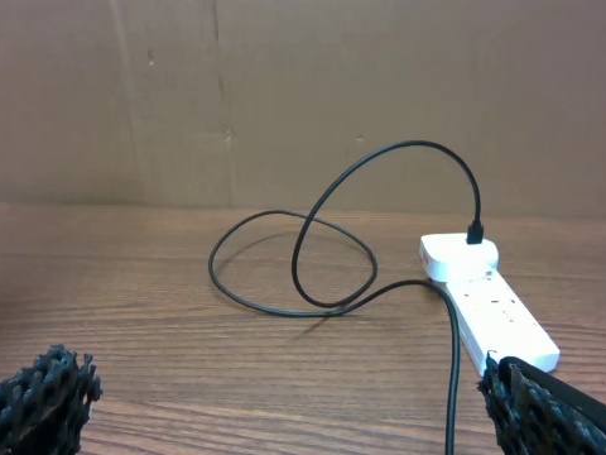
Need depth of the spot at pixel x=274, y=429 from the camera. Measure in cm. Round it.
29 cm
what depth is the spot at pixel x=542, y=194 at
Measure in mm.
594 mm
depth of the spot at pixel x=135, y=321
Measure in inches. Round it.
16 in
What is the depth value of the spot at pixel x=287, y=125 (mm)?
586 mm
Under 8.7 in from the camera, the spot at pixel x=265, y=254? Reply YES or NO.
NO
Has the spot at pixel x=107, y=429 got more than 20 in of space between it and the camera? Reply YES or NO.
NO
